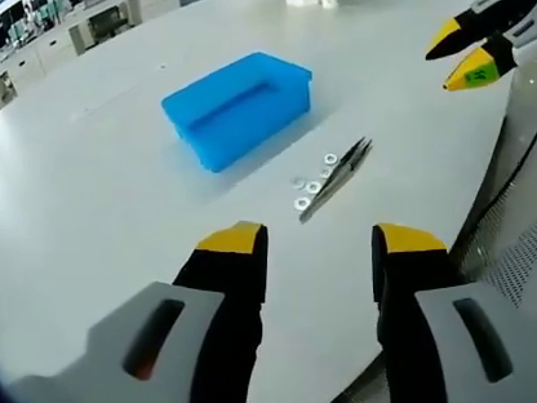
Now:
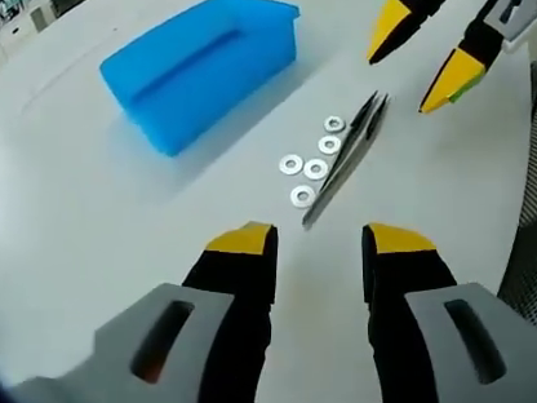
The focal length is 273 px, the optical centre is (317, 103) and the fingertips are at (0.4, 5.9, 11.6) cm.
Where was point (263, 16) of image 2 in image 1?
[286, 76]
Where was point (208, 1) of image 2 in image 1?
[244, 59]
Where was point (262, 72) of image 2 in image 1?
[282, 120]
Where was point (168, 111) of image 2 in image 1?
[214, 140]
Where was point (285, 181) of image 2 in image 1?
[292, 193]
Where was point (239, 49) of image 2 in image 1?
[266, 100]
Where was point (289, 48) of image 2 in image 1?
[304, 102]
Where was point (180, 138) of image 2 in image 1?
[222, 160]
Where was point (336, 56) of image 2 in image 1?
[340, 108]
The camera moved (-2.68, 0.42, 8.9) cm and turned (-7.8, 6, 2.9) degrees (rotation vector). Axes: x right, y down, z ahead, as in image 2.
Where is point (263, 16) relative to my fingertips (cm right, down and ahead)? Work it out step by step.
Match in image 1: (286, 76)
Lens distortion: too large to triangulate
Estimated depth ≈ 26.4 cm
Right of the camera ≈ -5.4 cm
Down from the camera ≈ -8.9 cm
From the fingertips = (right, down, depth) - fingertips = (-5.4, -8.9, 26.4) - (0.4, 5.9, 11.6) = (-5.8, -14.8, 14.8) cm
Between the fingers? no
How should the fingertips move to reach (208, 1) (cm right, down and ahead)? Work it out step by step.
Match in image 1: (244, 59)
Lens distortion: too large to triangulate
Estimated depth ≈ 27.3 cm
Right of the camera ≈ -12.2 cm
Down from the camera ≈ -11.4 cm
From the fingertips = (right, down, depth) - fingertips = (-12.2, -11.4, 27.3) - (0.4, 5.9, 11.6) = (-12.6, -17.3, 15.7) cm
Between the fingers? no
